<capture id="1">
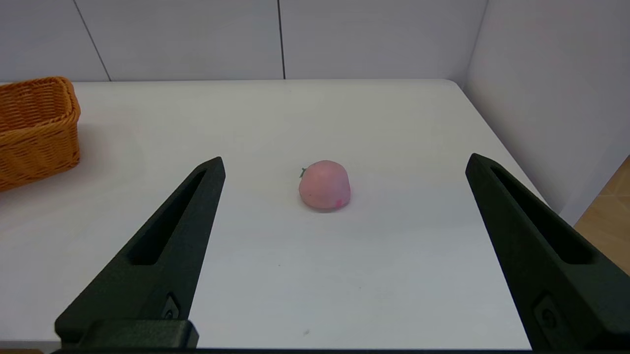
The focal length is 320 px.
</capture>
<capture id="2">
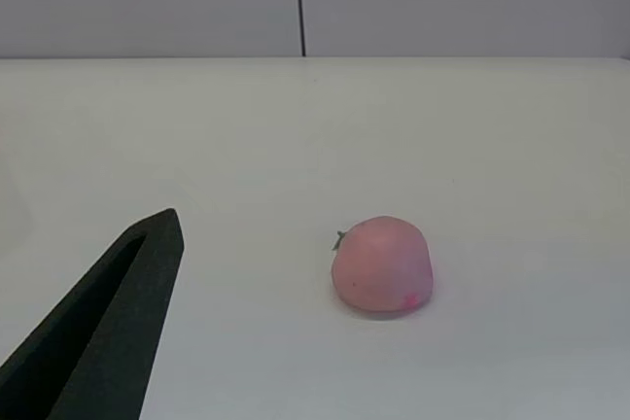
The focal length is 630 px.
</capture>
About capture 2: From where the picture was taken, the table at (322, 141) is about 530 mm away.
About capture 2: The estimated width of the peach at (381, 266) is 57 mm.
